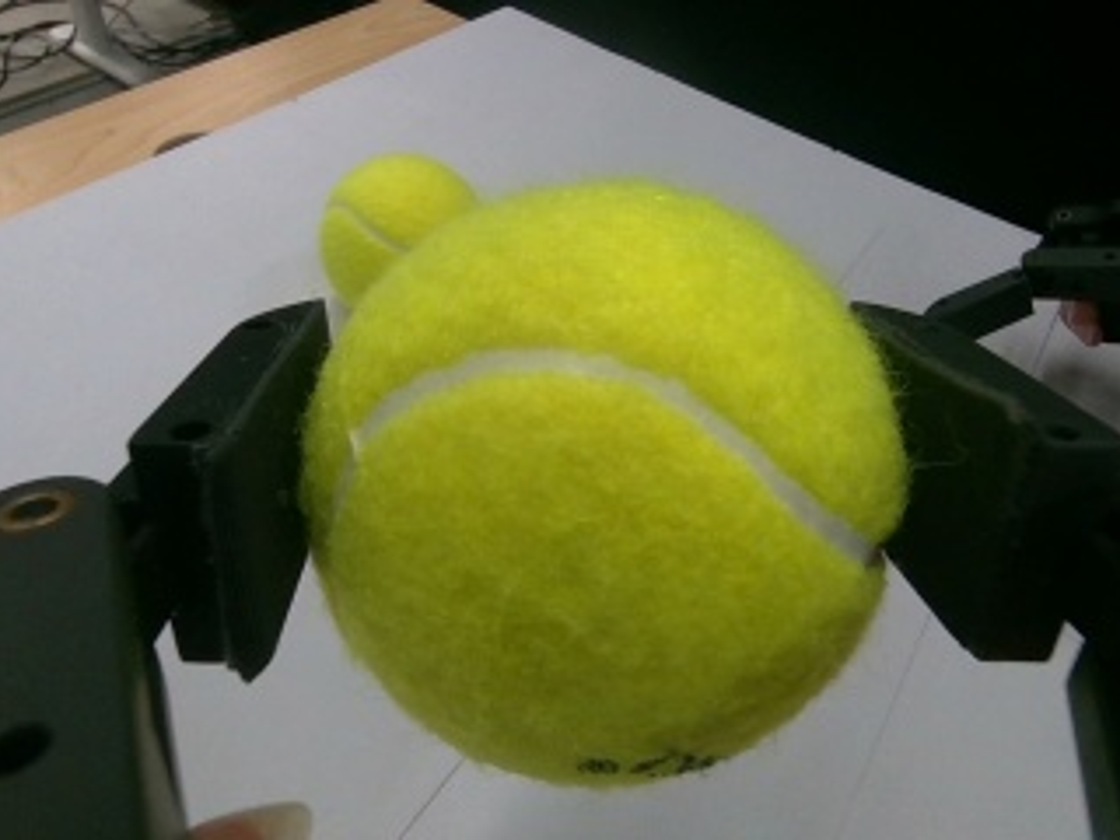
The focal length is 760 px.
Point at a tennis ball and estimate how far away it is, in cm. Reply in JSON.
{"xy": [603, 463], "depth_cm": 7.2}
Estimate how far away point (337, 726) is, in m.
0.21
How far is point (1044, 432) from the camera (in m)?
0.08
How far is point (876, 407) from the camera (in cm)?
8.3
